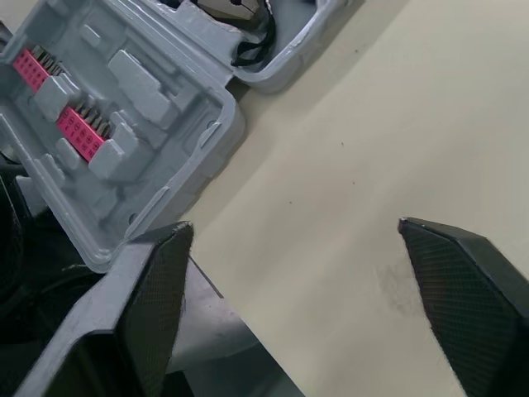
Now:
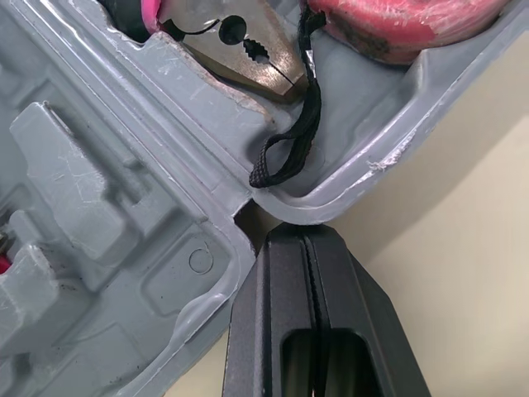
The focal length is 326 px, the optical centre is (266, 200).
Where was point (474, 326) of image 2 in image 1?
[461, 54]
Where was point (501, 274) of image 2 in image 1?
[476, 22]
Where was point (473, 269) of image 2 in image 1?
[458, 24]
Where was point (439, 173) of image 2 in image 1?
out of view
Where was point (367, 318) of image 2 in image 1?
on the gripper
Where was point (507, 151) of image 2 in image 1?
out of view
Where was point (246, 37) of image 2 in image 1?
out of view
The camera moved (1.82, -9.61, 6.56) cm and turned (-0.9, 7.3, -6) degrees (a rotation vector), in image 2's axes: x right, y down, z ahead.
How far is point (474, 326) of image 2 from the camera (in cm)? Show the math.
Match in image 1: (461, 54)
Lens distortion: small
Corrected for the turn = (461, 54) rotated by (0.9, -7.3, 6) degrees = (423, 76)
Parallax in y = 76 - 326 = -250 px
Pixels from centre = 76 - 200 = -124 px
Depth = (focal length × move down - pixels from centre × move ahead) / parallax = (326 × (-9.61) - (-124) × 6.56) / (-250) = (-3132.86 - (-813.44)) / (-250) = -2319.42 / (-250) = 9.3 cm
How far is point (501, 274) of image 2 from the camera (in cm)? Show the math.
Match in image 1: (476, 22)
Lens distortion: small
Corrected for the turn = (476, 22) rotated by (0.9, -7.3, 6) degrees = (439, 48)
Parallax in y = 48 - 274 = -226 px
Pixels from centre = 48 - 200 = -152 px
Depth = (focal length × move down - pixels from centre × move ahead) / parallax = (326 × (-9.61) - (-152) × 6.56) / (-226) = (-3132.86 - (-997.12)) / (-226) = -2135.74 / (-226) = 9.5 cm
